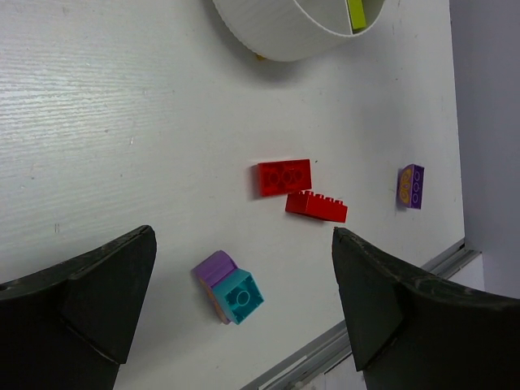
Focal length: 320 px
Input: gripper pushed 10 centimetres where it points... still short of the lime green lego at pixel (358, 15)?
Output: Yes
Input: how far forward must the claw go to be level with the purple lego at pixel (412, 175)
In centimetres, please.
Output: 23.1 centimetres along the approach axis.
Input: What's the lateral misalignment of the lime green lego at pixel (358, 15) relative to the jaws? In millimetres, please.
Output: Maybe 92 millimetres right.
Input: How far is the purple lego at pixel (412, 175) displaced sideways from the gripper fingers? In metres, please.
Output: Roughly 0.229 metres right.
